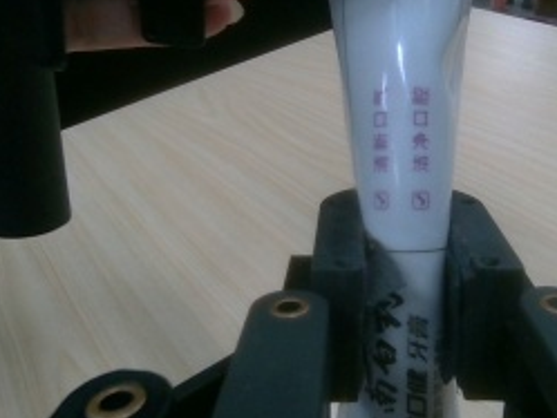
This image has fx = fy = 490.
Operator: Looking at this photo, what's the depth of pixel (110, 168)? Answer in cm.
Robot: 38.1
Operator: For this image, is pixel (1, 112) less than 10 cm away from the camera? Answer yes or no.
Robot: No.
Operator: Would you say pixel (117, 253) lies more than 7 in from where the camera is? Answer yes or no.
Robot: Yes.
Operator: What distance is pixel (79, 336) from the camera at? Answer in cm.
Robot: 26.1
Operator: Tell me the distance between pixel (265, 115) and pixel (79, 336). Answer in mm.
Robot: 223
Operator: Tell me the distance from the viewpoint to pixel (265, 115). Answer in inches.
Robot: 16.1
